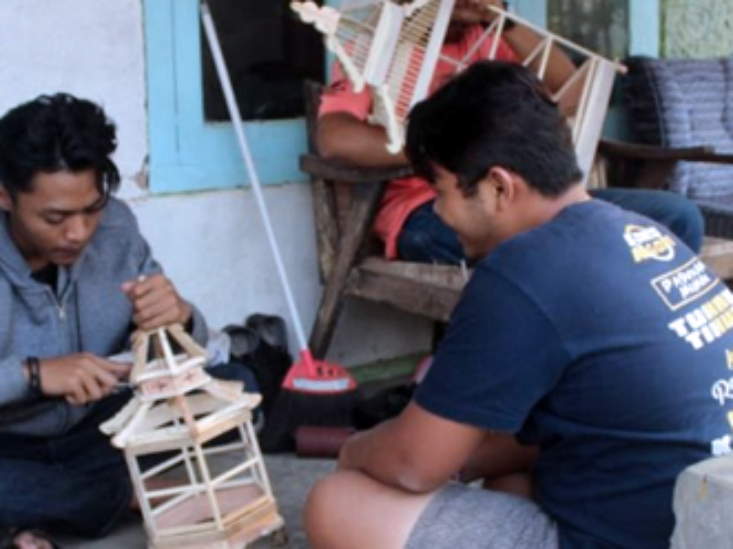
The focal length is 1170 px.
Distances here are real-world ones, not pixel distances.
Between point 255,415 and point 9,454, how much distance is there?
852 mm

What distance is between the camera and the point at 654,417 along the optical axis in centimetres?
182

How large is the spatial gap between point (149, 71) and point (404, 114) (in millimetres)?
745

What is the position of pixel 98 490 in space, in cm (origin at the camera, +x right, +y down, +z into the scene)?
(-58, 47, 253)

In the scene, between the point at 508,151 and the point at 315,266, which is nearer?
the point at 508,151

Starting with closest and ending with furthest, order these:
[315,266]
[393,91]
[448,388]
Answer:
1. [448,388]
2. [393,91]
3. [315,266]

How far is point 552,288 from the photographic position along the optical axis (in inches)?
69.0

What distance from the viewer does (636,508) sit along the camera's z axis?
187cm

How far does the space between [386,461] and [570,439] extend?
0.99 ft

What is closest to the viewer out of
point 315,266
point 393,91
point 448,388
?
point 448,388

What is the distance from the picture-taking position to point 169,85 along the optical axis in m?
3.29

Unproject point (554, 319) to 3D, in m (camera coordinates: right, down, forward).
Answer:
(0.28, 0.07, 1.75)

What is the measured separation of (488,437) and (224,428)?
0.52 meters

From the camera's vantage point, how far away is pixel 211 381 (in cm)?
233

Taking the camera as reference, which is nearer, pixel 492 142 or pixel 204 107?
pixel 492 142

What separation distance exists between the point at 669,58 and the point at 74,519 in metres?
2.97

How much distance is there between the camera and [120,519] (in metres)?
2.69

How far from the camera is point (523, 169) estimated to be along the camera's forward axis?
1.89m

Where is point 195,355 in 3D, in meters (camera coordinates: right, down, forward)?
(-0.34, 0.16, 2.32)

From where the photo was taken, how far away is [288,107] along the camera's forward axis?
3612 millimetres

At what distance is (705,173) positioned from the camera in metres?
4.36

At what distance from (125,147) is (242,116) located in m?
0.43

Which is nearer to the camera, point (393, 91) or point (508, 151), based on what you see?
point (508, 151)
